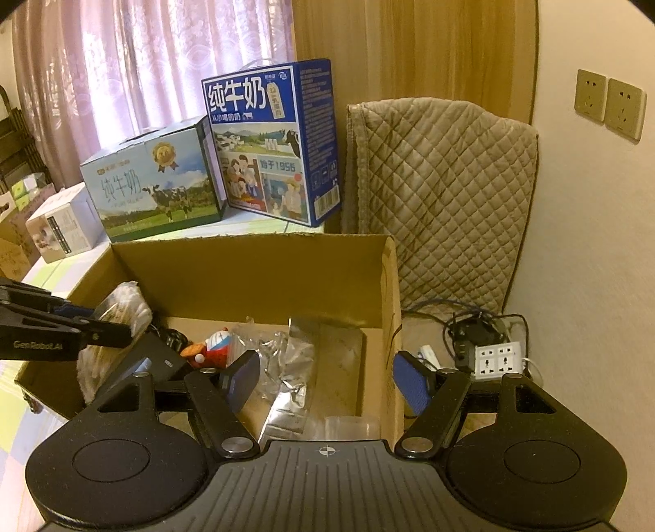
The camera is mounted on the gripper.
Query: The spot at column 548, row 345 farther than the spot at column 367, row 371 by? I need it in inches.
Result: Close to 8.2 inches.
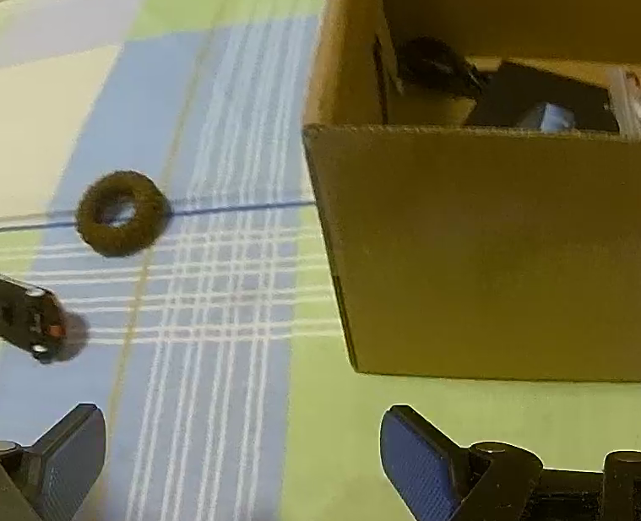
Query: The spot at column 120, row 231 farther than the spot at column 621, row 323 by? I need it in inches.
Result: Close to 4.2 inches.
